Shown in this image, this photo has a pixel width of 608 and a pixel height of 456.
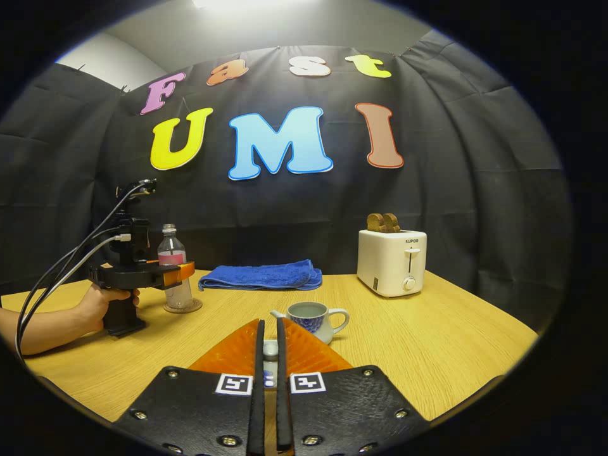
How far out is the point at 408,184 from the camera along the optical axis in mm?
637

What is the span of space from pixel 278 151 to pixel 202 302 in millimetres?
566

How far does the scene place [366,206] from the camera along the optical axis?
0.643 meters

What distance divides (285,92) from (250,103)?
15.3cm

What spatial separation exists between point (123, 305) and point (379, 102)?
1.026m

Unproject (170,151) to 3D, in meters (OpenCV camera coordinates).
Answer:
(-0.530, -0.372, 0.646)

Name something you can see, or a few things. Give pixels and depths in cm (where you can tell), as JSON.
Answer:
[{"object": "open teapot", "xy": [313, 318], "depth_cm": 23.8}, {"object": "small teapot lid", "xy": [270, 348]}, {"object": "coaster", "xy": [182, 307], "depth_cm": 34.3}]

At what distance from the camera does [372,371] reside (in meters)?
0.066

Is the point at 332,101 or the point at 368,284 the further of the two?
the point at 332,101

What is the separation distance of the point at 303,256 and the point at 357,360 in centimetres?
46.7

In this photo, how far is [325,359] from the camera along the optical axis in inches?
3.38

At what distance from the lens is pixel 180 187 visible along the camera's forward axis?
65.2 cm

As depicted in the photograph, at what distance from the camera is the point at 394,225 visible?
1.586 ft

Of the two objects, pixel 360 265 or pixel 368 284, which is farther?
pixel 360 265

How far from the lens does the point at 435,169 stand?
0.608 meters

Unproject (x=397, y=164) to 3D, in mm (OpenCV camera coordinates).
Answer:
(339, -249, 636)

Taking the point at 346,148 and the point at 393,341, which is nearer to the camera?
the point at 393,341

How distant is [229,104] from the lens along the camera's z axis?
2.123 feet
